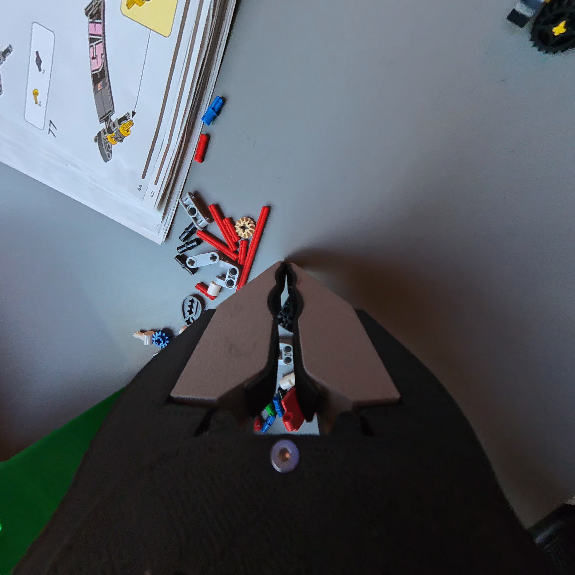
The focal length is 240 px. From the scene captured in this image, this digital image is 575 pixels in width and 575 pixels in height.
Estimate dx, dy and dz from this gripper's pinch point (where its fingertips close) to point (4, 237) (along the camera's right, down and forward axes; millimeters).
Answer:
(-221, -24, 37)

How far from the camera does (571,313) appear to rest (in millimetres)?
131

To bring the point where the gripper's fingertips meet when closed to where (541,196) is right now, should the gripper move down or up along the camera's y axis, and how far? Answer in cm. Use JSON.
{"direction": "up", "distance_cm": 3.1}

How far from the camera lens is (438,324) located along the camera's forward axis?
0.14m

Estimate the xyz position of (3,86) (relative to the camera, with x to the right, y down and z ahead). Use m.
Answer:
(-0.184, -0.130, 0.156)

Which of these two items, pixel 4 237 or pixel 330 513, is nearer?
pixel 330 513

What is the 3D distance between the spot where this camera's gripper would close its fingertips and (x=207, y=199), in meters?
0.07

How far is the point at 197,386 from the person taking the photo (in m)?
0.07

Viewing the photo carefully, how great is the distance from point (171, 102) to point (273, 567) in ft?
0.61

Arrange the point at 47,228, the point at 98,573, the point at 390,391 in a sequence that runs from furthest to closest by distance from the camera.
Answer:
the point at 47,228 > the point at 390,391 > the point at 98,573

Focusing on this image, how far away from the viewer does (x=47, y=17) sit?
0.454 feet

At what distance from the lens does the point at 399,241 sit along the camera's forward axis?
0.456 feet

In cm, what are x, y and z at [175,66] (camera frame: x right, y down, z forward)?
(-6.0, -11.7, 12.8)

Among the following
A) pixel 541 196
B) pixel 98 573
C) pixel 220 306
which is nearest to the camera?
pixel 98 573

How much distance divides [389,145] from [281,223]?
0.07 meters

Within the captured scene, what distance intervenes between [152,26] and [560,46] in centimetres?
19.1

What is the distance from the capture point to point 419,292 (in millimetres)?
143

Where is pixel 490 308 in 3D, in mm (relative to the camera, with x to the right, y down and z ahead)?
(116, 12, 138)

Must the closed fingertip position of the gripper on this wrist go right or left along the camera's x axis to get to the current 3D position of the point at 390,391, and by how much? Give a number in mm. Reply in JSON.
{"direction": "right", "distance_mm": 28}

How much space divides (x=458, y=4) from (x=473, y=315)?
0.501ft

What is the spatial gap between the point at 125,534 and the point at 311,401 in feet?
0.16

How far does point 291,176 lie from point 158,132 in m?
0.08

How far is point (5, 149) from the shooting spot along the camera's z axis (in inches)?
6.65

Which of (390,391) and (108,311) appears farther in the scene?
(108,311)

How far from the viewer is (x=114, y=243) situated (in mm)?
173

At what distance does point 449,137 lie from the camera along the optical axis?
0.404ft

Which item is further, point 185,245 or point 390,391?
point 185,245
